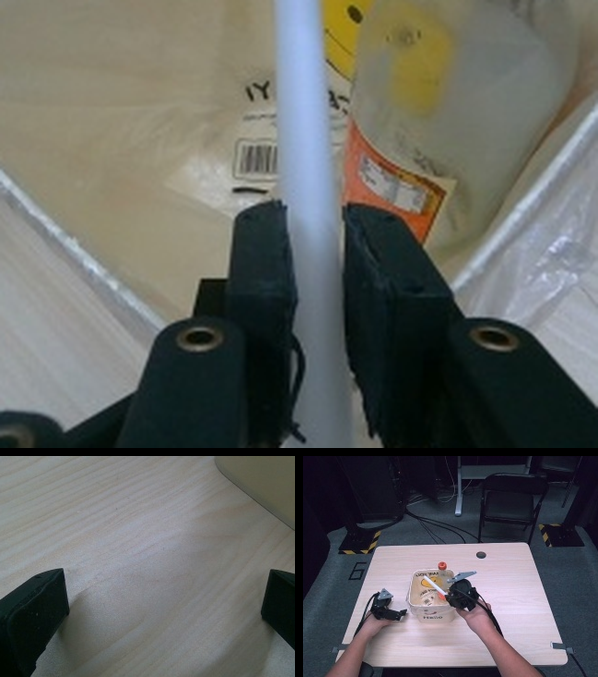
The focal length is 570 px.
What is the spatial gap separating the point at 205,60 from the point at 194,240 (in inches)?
3.30

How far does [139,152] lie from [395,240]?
0.184m

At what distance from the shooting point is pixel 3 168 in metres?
0.135

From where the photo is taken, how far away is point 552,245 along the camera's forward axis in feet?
0.604

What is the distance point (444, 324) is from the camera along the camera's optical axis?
0.250 ft

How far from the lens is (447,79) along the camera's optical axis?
156 mm

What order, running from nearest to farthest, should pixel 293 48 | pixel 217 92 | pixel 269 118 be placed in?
pixel 293 48 → pixel 217 92 → pixel 269 118

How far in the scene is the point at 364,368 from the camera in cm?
8.6

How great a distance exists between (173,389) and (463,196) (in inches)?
5.43

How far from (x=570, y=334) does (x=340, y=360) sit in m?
0.196

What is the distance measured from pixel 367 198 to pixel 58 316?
0.523 feet

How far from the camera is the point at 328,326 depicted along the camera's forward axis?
9.4 cm

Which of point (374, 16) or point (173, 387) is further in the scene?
point (374, 16)

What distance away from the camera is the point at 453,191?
0.585 feet

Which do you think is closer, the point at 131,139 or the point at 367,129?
the point at 367,129

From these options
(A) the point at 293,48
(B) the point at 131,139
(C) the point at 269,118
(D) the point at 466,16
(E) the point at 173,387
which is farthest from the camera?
(C) the point at 269,118

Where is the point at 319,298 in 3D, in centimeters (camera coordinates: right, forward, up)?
(0.3, 9.6, -1.2)

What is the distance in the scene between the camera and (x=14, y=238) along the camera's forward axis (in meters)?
0.283

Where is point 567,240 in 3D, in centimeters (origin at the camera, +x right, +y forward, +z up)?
(8.4, 18.4, -0.5)

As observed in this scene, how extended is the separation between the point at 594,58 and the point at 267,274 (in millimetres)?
131

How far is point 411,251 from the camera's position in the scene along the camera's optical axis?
87 millimetres

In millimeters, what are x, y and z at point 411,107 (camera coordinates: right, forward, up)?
(32, 166, 34)

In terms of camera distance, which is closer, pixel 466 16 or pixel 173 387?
pixel 173 387
